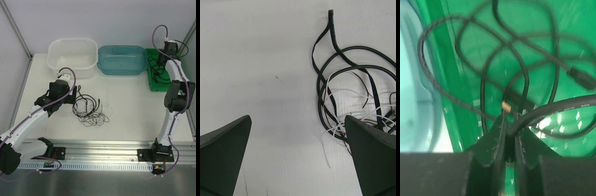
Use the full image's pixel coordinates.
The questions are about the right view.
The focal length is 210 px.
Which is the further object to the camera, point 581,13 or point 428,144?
point 581,13

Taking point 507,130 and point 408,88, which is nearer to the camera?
point 507,130

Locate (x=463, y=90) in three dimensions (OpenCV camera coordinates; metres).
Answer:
(-0.044, -0.010, 0.274)

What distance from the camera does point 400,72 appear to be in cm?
28.0

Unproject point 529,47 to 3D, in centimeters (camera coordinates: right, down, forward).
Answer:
(4.2, -6.6, 27.4)

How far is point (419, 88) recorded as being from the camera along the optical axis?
195 millimetres

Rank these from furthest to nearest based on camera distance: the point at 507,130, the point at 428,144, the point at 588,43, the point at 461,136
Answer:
the point at 588,43 → the point at 461,136 → the point at 428,144 → the point at 507,130

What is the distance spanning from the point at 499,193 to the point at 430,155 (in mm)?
33

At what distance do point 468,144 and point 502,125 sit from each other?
0.13m

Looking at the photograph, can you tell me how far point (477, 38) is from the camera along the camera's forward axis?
0.28 metres

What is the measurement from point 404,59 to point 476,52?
0.311 feet

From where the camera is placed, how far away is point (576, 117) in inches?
10.65

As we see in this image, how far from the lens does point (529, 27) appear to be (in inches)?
10.79

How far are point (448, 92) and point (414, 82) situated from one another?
34 millimetres

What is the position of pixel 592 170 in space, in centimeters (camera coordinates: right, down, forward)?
(1.4, 1.1, 3.1)

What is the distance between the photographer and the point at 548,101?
270 mm

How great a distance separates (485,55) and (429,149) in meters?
0.14

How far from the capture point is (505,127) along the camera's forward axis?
11.5 centimetres

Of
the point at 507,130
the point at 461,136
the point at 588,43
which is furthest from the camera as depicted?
the point at 588,43

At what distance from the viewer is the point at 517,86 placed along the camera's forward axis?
27.3 centimetres

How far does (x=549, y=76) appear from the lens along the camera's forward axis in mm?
274

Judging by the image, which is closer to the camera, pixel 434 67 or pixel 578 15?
pixel 434 67

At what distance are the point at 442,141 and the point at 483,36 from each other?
147 mm
